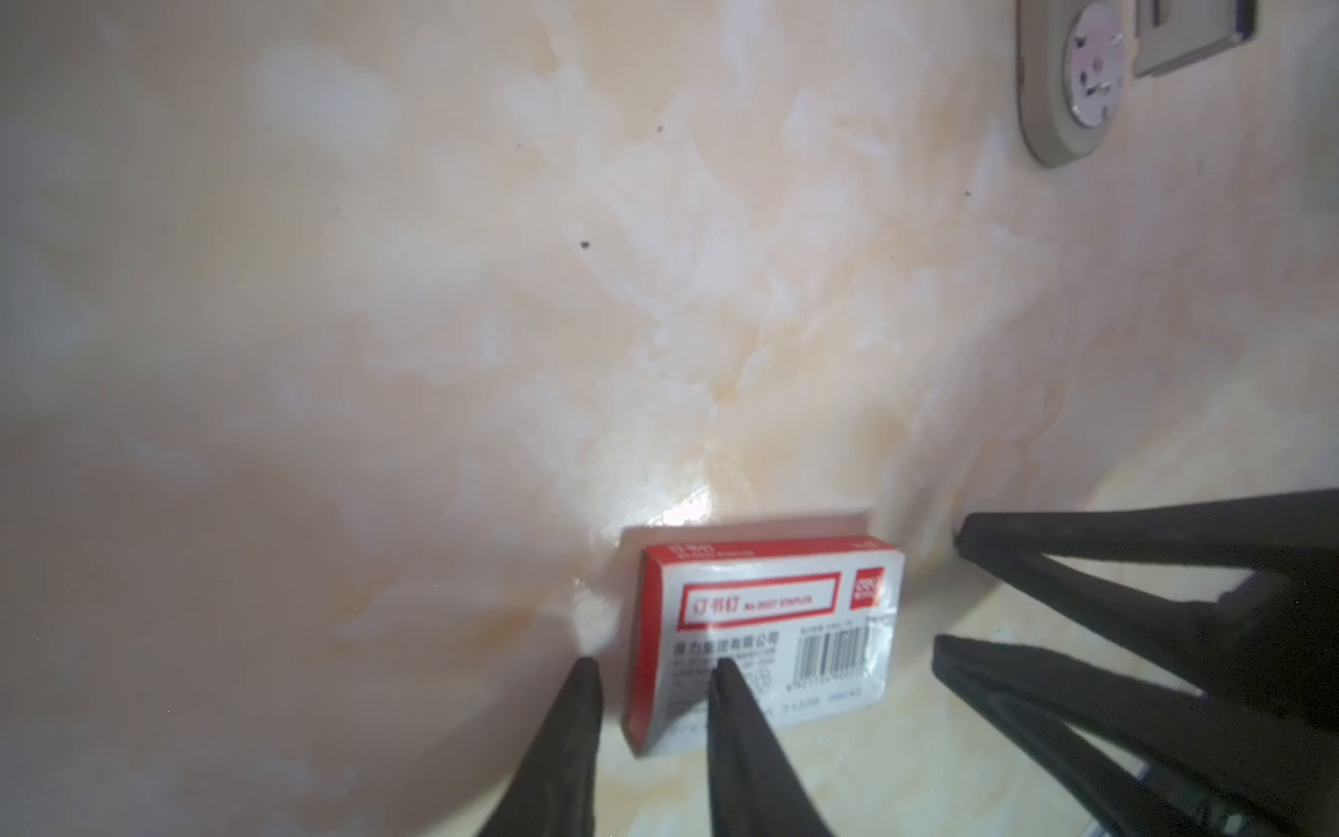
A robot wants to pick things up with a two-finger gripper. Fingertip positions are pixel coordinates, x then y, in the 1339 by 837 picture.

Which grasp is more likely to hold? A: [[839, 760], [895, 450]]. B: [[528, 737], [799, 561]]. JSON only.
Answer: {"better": "A", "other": "finger_hits_object"}

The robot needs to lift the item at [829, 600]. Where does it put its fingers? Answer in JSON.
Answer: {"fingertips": [[748, 748], [785, 491]]}

